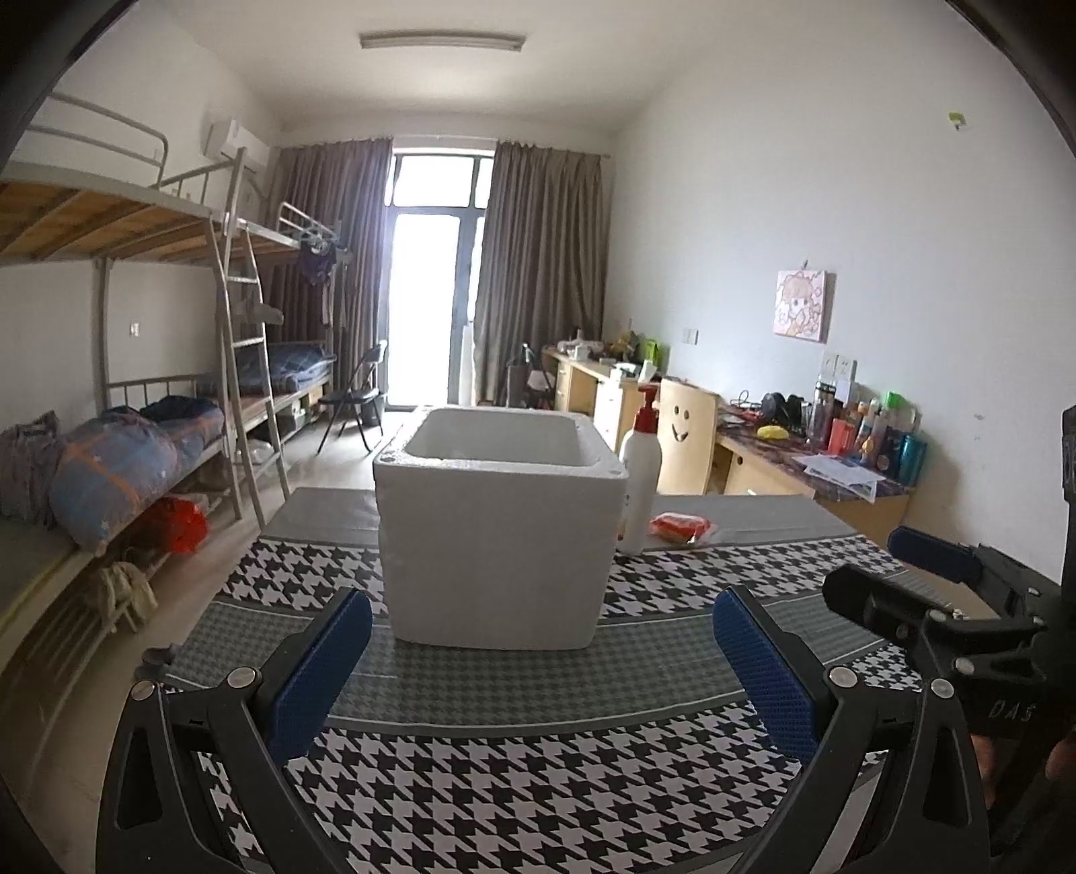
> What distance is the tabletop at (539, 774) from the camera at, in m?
0.209 meters
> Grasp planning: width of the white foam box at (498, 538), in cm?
16.2 centimeters
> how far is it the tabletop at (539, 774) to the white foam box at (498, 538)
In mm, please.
160 millimeters
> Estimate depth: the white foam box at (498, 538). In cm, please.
27.2 centimeters
